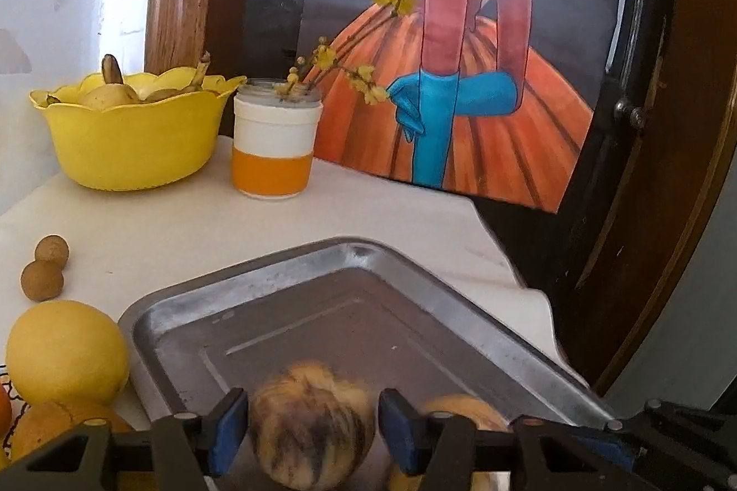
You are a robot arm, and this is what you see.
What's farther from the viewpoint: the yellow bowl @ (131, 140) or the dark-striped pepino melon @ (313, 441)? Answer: The yellow bowl.
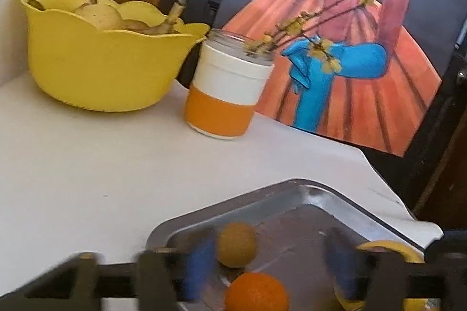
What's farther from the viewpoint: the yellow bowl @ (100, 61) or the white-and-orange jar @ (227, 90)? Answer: The white-and-orange jar.
